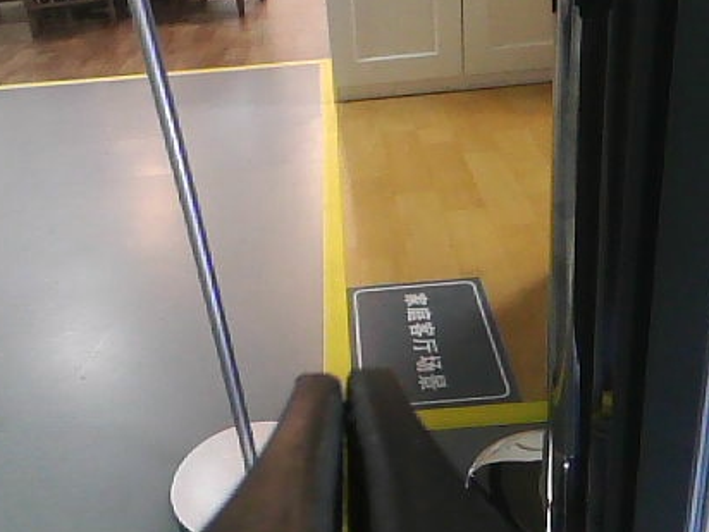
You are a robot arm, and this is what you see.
The spot at pixel column 699, row 143 has a depth from the camera of 0.41 meters.
As the crow flies, the spot at pixel column 699, row 143 to the spot at pixel column 346, row 73 is 2.79 meters.
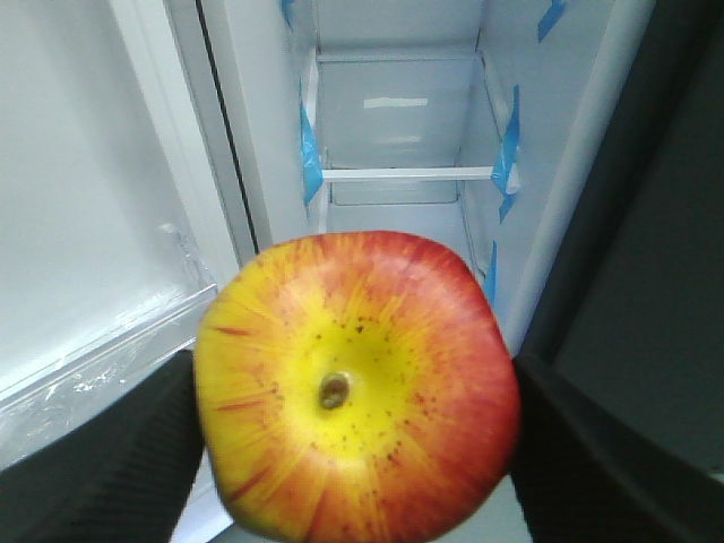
The spot at pixel column 7, row 59 has a depth from the camera of 0.35 meters.
As the crow flies, the spot at pixel column 380, row 195 to the spot at pixel column 384, row 222 is 0.06 meters.
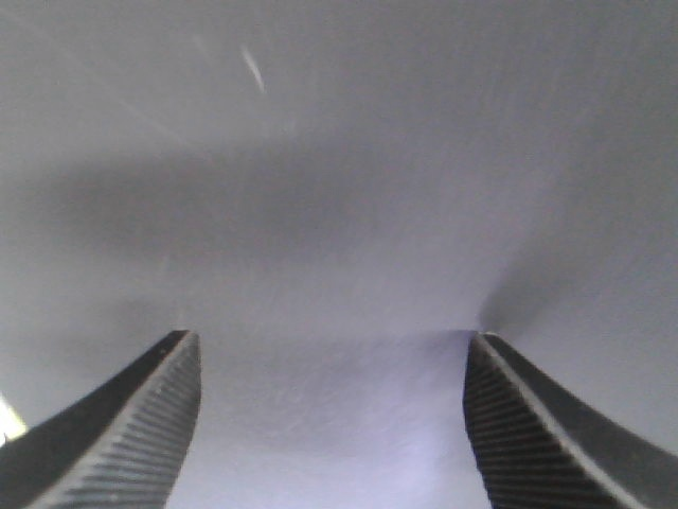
The spot at pixel column 337, row 274 has a depth from the camera of 0.12 meters.
As the crow flies, the spot at pixel column 426, row 189 to the spot at pixel column 337, row 274 is 0.03 meters.
